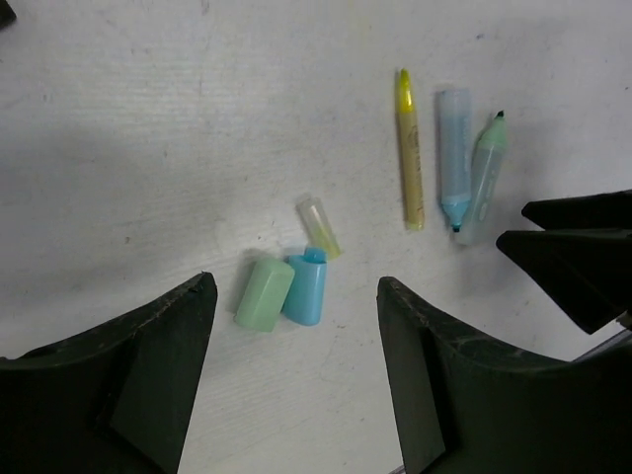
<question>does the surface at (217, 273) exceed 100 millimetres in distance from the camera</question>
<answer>yes</answer>
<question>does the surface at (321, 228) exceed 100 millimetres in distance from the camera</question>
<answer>yes</answer>
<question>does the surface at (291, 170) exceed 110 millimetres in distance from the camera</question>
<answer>yes</answer>
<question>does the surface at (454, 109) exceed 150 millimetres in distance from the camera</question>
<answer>yes</answer>
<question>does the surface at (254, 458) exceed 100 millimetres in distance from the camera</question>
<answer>yes</answer>
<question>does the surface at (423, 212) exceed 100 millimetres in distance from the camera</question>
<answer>yes</answer>
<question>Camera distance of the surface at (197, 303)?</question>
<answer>129 millimetres</answer>
